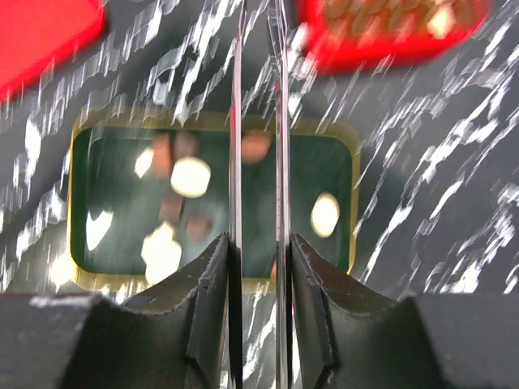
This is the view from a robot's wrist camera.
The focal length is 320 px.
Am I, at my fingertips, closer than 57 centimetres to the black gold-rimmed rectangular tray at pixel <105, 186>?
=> yes
